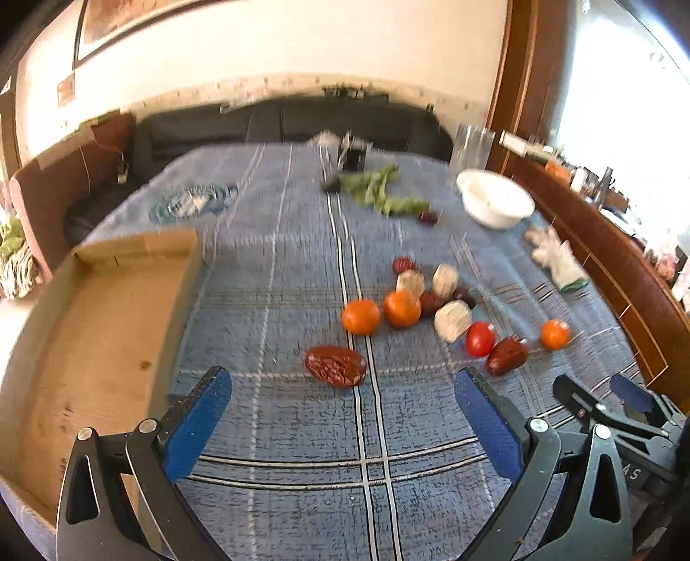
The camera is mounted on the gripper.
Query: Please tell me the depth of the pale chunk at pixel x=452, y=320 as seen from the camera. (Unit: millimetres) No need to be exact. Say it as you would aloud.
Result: two hundred ten millimetres
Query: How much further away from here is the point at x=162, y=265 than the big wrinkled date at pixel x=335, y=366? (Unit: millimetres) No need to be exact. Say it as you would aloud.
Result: seventy-three millimetres
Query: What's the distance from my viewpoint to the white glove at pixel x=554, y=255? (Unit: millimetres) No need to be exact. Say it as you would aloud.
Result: three hundred eighteen millimetres
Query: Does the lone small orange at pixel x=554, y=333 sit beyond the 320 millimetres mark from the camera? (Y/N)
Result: N
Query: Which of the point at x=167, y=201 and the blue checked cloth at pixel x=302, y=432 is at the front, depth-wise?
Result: the blue checked cloth at pixel x=302, y=432
